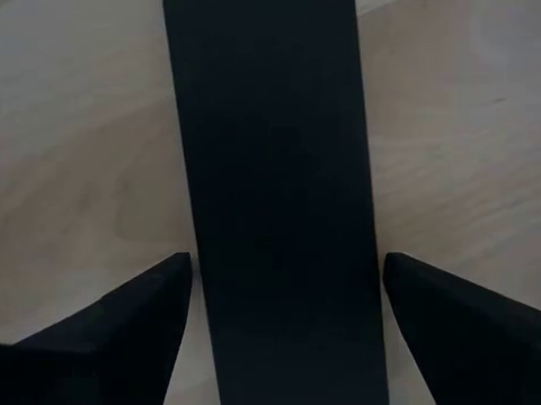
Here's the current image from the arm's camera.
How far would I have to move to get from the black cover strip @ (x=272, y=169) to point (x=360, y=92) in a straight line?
34 millimeters
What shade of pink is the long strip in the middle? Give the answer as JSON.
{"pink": false, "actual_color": "black"}
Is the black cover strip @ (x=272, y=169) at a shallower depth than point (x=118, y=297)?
no
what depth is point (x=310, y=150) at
108 millimeters
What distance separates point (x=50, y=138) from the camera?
107 millimeters
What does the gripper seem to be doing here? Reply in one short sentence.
It seems to be lining up to grasp something between its two fingers.
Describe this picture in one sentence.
A long, flat black strip lies on a pale wood-grain surface, with a dark gripper finger on either side of it.
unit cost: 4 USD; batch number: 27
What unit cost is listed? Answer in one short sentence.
The listed unit cost is 4 USD.
